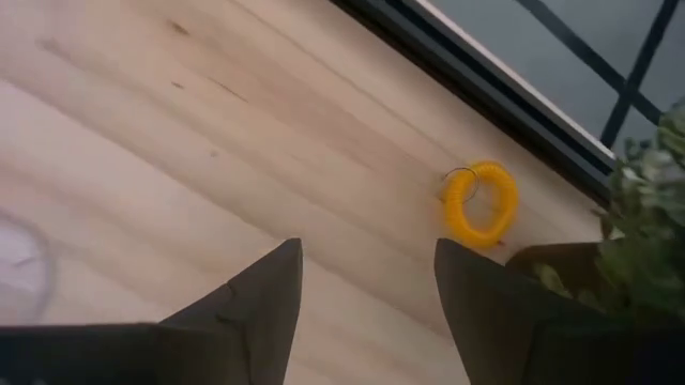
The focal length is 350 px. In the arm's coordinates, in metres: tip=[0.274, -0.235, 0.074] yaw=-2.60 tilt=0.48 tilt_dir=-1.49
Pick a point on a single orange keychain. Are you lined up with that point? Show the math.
Single orange keychain: at (481, 203)
Spot straight below the gripper: (324, 237)
Offset right in the image ≈ 0.098 m
Offset up in the image ≈ 0.019 m
Image right, in the arm's axes = (cos(yaw), sin(yaw)) = (cos(-2.60), sin(-2.60)) = (-0.857, -0.516)
Image up, in the arm's axes = (-sin(yaw), cos(yaw)) = (0.516, -0.857)
Move = offset right × image right + offset up × image up = 0.098 × (-0.857, -0.516) + 0.019 × (0.516, -0.857) = (-0.074, -0.067) m
Goal = tip + move = (0.274, -0.235) + (-0.074, -0.067) = (0.200, -0.302) m
Distance to move = √((-0.074)² + (-0.067)²) = 0.100 m
Lined up (within 0.02 m)? 0.100 ≥ 0.02, so no
